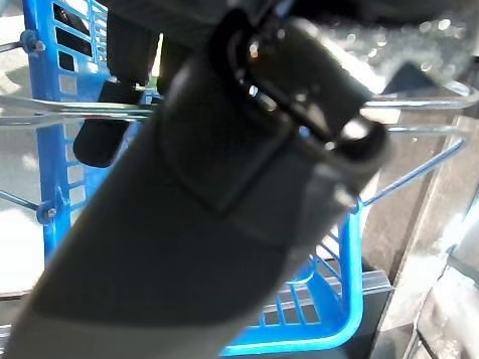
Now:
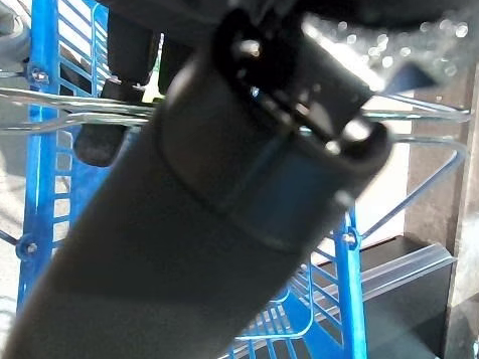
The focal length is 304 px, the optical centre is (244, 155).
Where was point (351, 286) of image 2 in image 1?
hidden
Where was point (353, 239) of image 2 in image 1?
hidden
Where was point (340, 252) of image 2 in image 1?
hidden
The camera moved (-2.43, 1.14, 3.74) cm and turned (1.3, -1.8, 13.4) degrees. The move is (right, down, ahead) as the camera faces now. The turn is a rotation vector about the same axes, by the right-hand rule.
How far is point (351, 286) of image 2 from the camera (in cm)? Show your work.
Same point in image 1: hidden, so can't triangulate
Estimated depth ≈ 24.8 cm
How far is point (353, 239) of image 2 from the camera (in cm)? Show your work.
Same point in image 1: hidden, so can't triangulate
Estimated depth ≈ 24.6 cm
